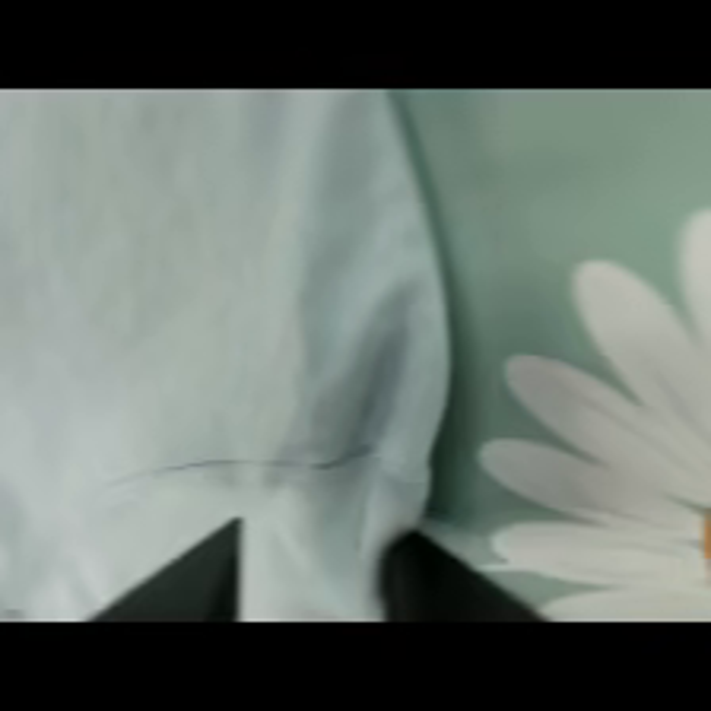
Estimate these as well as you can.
> Along the viewing direction, how far away is pixel (84, 461)?
226 mm
> camera to pixel (503, 541) distance pls
156 mm
> Guess how far pixel (595, 493) is from the lens.
139 mm
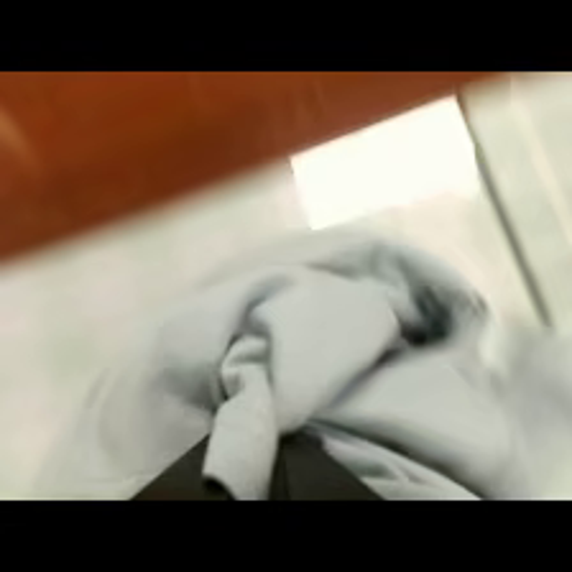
> Along the viewing direction, how far away is pixel (333, 473)?
146 mm
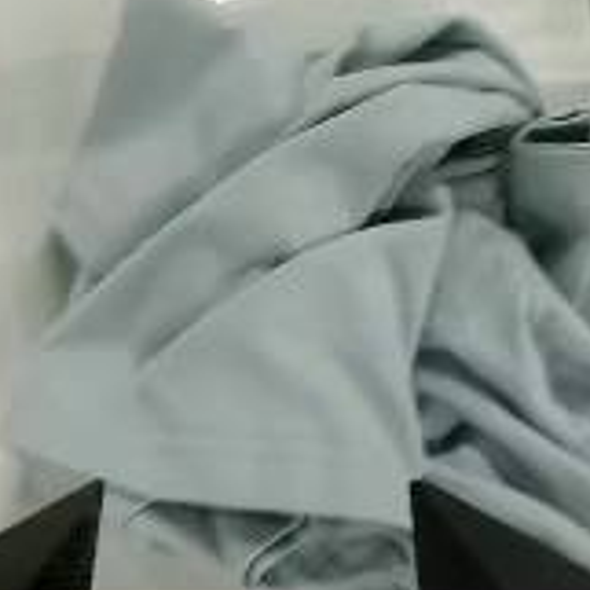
> Along the viewing direction, how far away is pixel (1, 291)?
336 mm
